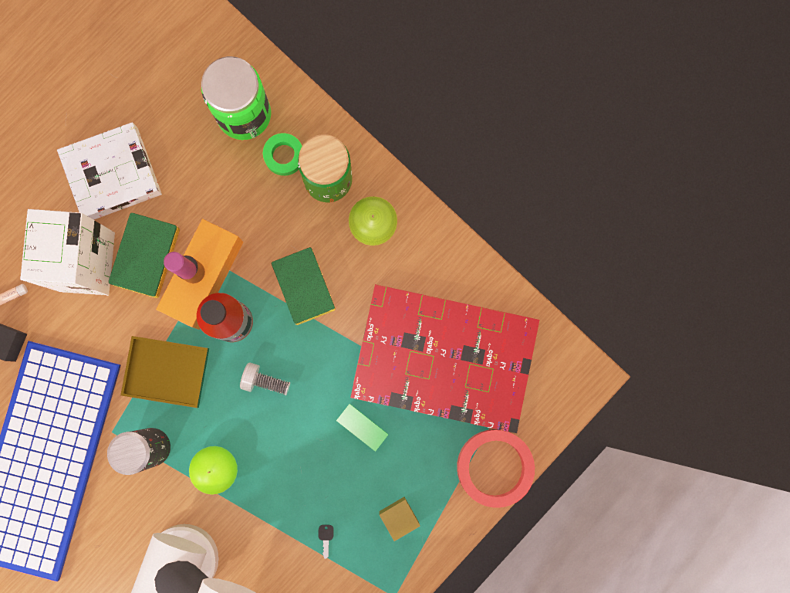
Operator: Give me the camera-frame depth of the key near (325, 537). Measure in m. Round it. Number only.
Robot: 1.3
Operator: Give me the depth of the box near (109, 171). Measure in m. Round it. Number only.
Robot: 1.4
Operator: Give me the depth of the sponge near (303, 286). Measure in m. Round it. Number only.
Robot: 1.3
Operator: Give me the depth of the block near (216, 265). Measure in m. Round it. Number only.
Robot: 1.3
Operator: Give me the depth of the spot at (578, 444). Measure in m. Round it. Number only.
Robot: 2.2
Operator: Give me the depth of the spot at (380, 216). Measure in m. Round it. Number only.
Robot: 1.3
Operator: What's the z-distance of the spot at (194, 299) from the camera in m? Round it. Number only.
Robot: 1.3
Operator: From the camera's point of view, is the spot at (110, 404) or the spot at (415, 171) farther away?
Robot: spot at (415, 171)
